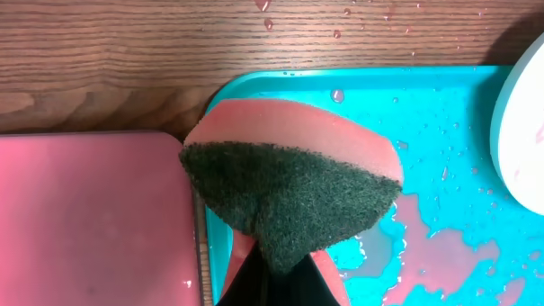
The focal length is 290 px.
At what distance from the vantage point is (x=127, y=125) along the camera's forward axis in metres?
0.216

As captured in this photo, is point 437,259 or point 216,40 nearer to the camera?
point 216,40

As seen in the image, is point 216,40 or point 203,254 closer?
point 216,40

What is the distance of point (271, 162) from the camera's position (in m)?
0.067

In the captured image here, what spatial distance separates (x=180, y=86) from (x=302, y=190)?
0.175 m

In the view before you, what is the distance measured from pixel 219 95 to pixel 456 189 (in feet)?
0.728

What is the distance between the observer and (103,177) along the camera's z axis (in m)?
0.217

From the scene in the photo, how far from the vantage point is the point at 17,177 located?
0.689 feet

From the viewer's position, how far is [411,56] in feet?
0.759

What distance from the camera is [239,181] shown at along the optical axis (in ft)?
0.233

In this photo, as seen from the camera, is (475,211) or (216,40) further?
(475,211)

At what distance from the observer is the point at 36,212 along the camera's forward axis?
21.7cm

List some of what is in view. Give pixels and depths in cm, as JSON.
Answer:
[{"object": "tray", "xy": [439, 114], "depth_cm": 24.2}, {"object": "pink sponge", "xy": [290, 200], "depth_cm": 6.8}]

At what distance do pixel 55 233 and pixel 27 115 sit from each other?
0.089m

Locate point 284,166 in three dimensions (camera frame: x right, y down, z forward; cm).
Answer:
(0.3, 0.3, 6.7)

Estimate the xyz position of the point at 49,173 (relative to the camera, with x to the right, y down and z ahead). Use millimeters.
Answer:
(-160, 15, 212)

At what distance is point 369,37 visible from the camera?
224 millimetres

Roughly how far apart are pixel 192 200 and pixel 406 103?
0.189 metres
